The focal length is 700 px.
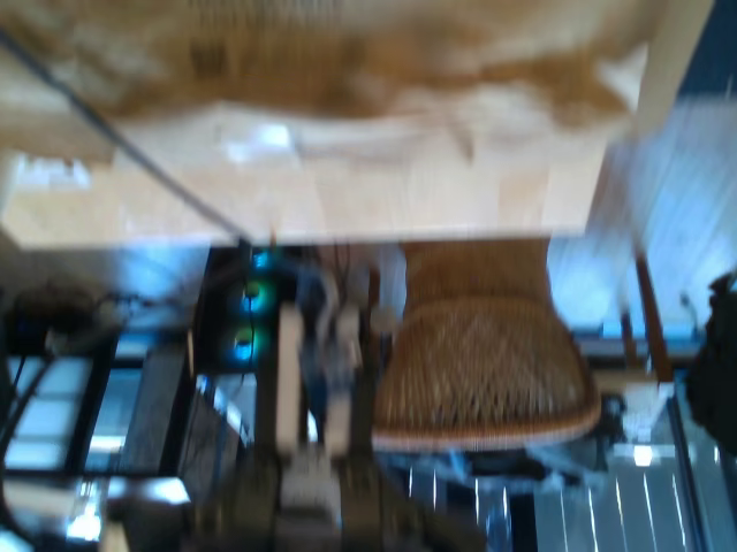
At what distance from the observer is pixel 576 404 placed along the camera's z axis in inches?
54.64

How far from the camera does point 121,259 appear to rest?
2180 millimetres

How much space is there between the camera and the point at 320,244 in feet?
6.627

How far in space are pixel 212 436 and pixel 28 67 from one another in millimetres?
1775

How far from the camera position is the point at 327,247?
2.031 metres

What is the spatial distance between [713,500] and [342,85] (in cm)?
265.7

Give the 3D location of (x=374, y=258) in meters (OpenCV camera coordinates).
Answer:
(0.027, -0.066, 2.070)

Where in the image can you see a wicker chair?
(483, 357)

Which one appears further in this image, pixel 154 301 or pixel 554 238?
pixel 154 301

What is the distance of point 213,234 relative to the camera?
719 millimetres

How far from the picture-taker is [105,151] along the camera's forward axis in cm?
55.6

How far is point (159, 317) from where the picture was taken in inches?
98.36

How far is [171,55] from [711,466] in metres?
2.740

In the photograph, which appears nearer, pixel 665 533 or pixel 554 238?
pixel 554 238

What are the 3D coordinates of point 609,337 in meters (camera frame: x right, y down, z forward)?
(0.804, 0.188, 2.323)

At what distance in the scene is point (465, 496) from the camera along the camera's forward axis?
2566 mm

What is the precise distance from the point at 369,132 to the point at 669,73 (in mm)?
200

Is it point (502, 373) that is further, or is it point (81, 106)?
point (502, 373)
